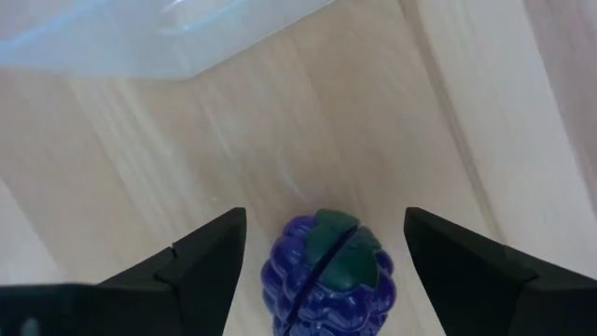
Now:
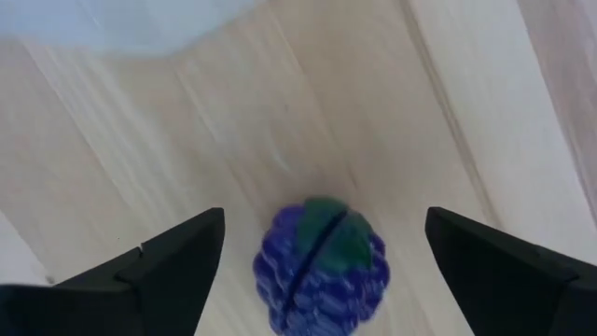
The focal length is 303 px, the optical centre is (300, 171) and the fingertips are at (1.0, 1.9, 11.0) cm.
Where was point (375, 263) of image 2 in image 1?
[381, 281]
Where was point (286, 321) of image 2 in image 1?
[289, 332]
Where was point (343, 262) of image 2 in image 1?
[350, 278]
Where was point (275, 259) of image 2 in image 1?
[284, 269]
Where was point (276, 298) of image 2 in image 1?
[282, 307]
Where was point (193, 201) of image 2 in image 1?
[201, 208]
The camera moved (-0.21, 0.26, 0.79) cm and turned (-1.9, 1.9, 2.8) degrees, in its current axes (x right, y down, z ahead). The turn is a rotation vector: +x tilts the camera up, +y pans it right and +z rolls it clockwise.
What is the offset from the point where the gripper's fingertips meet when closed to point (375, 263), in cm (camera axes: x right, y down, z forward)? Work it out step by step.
In image 1: (381, 281)
Lens distortion: small
Corrected for the turn = (381, 281) rotated by (1.9, -1.9, -2.8) degrees = (374, 265)
Shift in y = 265 - 263 = 2 px, too small to triangulate
Depth ~ 11.1 cm
Right of the camera = (x - centre x) * depth / focal length = (375 - 300) * 11.1 / 303 = 2.7 cm
Down from the camera = (y - centre y) * depth / focal length = (263 - 171) * 11.1 / 303 = 3.4 cm
From the fingertips = (right, down, depth) - fingertips = (2.7, 3.4, 11.1) - (1.0, 1.9, 11.0) = (1.7, 1.5, 0.1) cm
Between the fingers? maybe
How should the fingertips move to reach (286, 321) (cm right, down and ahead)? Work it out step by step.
In image 1: (289, 332)
Lens distortion: small
Corrected for the turn = (289, 332) rotated by (1.9, -1.9, -2.8) degrees = (287, 320)
Shift in x = 287 - 286 = 1 px, too small to triangulate
Depth ~ 11.1 cm
Right of the camera = (x - centre x) * depth / focal length = (286 - 300) * 11.1 / 303 = -0.5 cm
Down from the camera = (y - centre y) * depth / focal length = (321 - 171) * 11.1 / 303 = 5.5 cm
From the fingertips = (right, down, depth) - fingertips = (-0.5, 5.5, 11.1) - (1.0, 1.9, 11.0) = (-1.5, 3.6, 0.1) cm
Between the fingers? no
